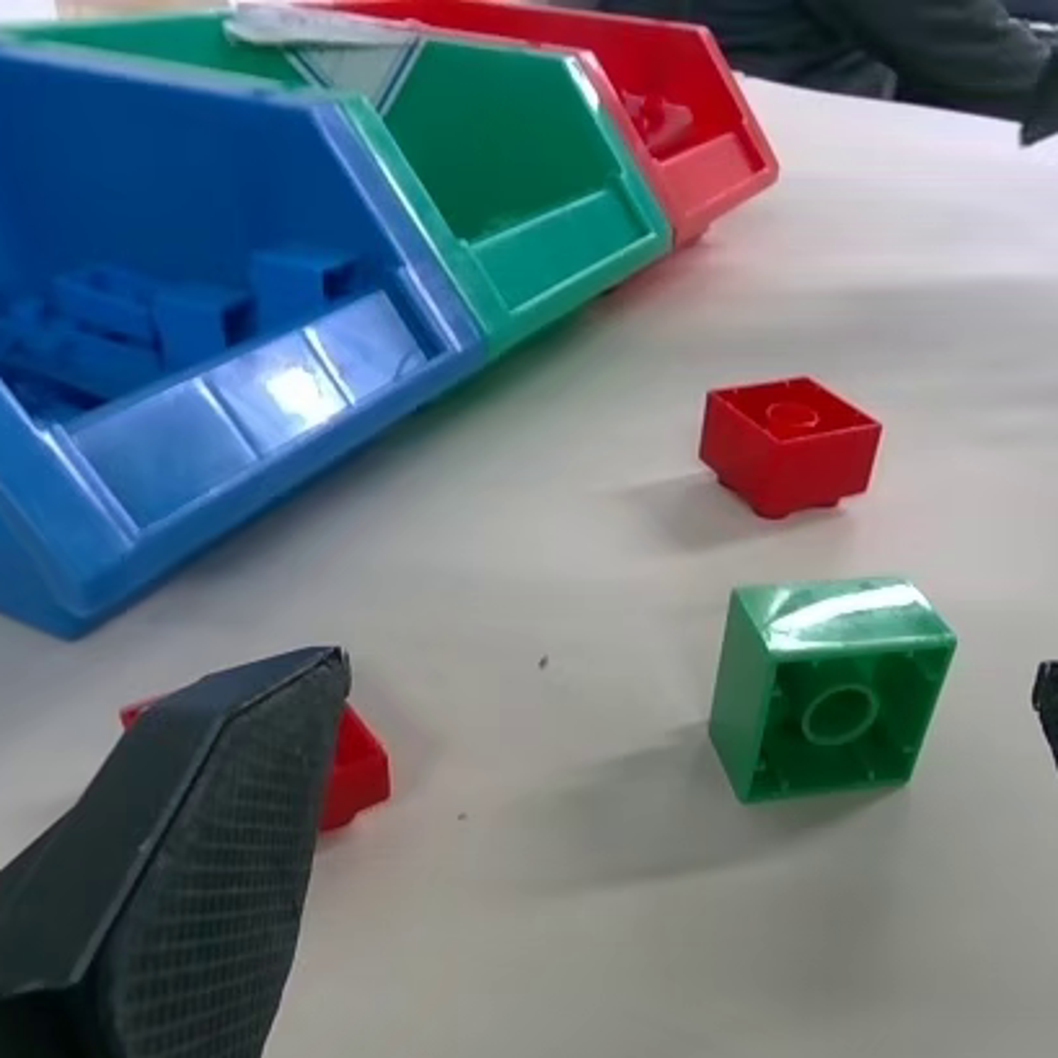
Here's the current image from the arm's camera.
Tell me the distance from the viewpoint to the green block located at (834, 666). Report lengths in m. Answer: 0.158 metres
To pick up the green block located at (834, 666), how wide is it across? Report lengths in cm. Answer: 3.7 centimetres
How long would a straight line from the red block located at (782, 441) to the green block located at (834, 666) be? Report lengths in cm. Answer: 10.6 centimetres
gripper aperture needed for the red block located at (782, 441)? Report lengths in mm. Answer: 44 millimetres
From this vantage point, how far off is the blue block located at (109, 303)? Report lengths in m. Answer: 0.262 metres
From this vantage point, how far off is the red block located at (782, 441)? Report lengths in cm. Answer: 25.1 centimetres
